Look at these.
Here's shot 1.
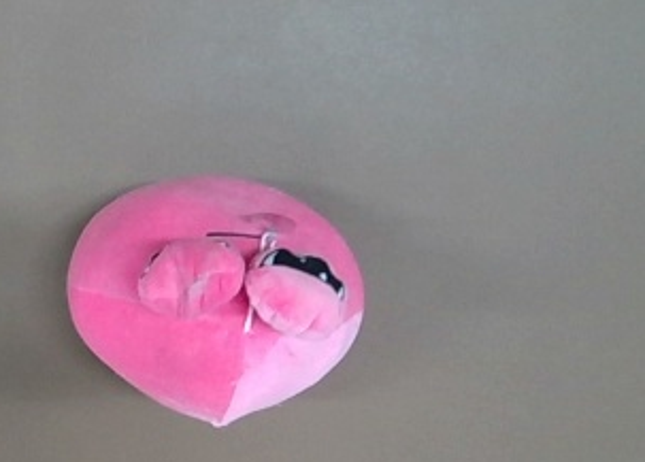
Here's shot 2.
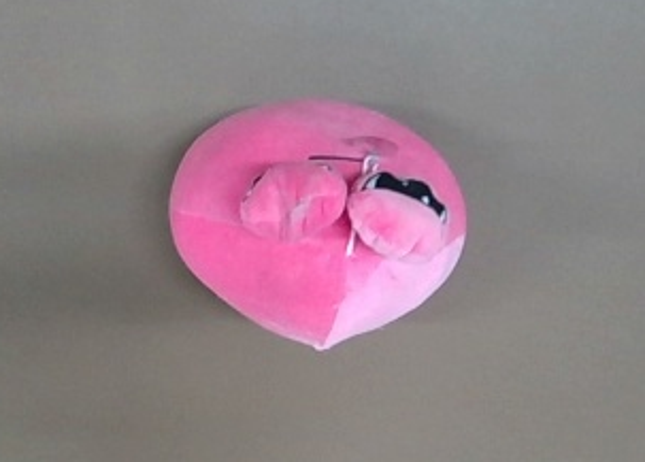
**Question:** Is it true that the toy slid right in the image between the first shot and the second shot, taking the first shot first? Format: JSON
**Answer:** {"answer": "yes"}

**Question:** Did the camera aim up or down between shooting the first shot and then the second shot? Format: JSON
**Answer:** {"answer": "down"}

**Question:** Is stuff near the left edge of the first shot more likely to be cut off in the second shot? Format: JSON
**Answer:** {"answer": "no"}

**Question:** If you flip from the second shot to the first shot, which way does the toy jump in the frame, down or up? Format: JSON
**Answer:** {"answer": "down"}

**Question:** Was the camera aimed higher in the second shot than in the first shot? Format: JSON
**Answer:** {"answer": "no"}

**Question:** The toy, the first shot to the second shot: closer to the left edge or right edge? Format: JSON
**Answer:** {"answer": "right edge"}

